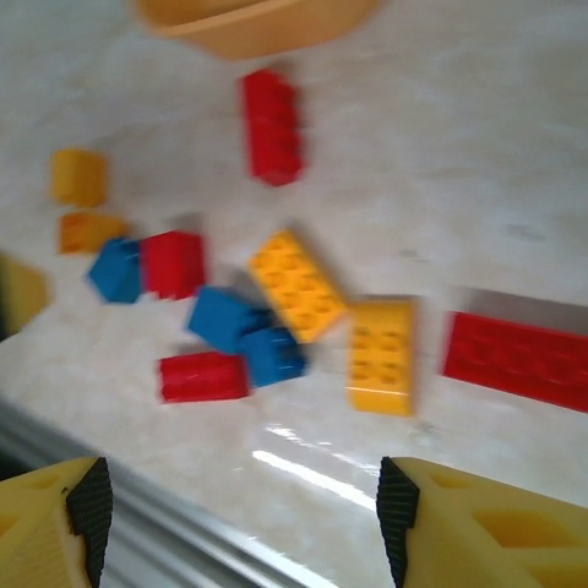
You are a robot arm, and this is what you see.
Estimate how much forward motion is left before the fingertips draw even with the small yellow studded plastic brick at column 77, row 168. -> 32.2cm
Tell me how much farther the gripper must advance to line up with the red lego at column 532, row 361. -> 10.9cm
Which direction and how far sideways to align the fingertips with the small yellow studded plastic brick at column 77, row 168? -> 13.1cm to the left
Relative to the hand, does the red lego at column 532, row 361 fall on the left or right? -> right
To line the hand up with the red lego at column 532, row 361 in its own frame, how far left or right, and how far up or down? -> 12.8cm to the right; 4.5cm down
